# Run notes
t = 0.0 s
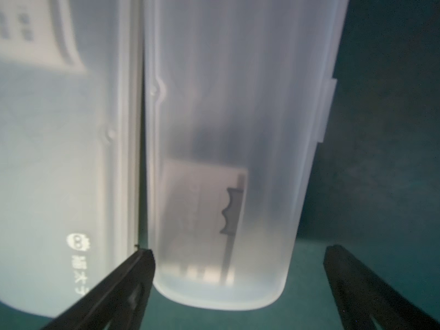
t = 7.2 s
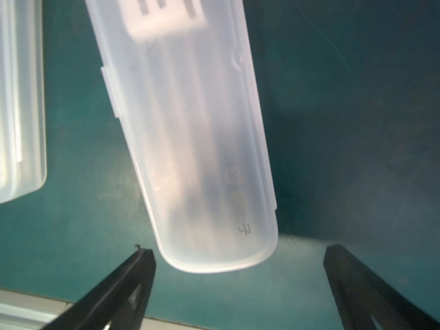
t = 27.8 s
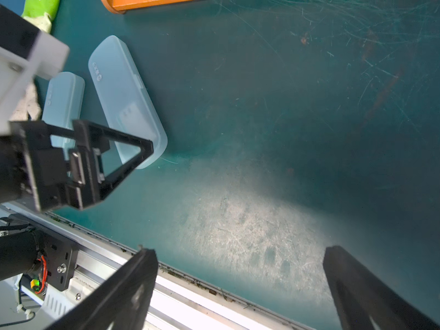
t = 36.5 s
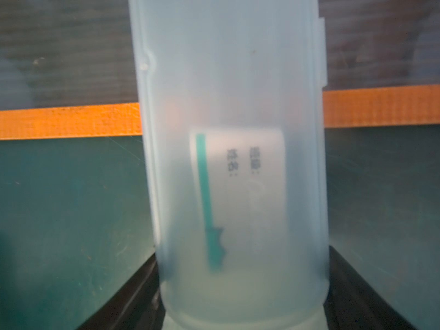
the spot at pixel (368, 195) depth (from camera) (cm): 12.0
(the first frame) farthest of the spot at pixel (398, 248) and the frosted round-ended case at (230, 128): spot at pixel (398, 248)
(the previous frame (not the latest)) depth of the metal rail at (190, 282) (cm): 24.4
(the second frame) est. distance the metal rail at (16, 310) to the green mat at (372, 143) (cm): 29.6
